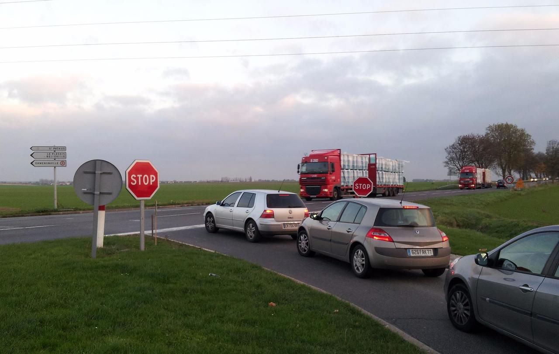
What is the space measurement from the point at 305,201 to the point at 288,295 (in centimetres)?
2997

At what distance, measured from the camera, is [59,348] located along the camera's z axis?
4000 millimetres

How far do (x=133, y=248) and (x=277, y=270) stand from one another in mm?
3263

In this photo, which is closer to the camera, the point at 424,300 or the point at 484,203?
the point at 424,300

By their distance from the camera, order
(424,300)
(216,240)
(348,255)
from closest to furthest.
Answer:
(424,300) → (348,255) → (216,240)

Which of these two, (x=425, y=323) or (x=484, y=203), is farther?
(x=484, y=203)

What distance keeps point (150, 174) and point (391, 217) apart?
4.88 meters

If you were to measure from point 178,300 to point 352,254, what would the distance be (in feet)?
13.7

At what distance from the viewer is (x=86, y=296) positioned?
564cm

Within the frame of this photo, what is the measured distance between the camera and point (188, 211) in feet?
82.5

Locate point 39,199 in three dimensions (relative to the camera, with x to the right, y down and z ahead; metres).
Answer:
(-24.17, 2.31, 47.06)

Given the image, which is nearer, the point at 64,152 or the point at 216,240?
the point at 216,240

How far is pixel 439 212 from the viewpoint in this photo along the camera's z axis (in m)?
26.0

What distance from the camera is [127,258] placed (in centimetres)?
837

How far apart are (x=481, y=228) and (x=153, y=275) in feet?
67.3

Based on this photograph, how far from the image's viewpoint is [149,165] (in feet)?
31.7

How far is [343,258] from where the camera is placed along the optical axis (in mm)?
9266

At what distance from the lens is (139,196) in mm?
9383

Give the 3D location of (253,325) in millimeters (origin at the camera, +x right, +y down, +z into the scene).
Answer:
(-282, 1581, 4980)

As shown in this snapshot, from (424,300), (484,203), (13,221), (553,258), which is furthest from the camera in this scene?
(484,203)

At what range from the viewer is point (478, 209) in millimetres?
30562

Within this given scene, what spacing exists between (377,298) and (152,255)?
4240mm

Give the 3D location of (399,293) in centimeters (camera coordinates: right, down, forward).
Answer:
(196, 191, 766)
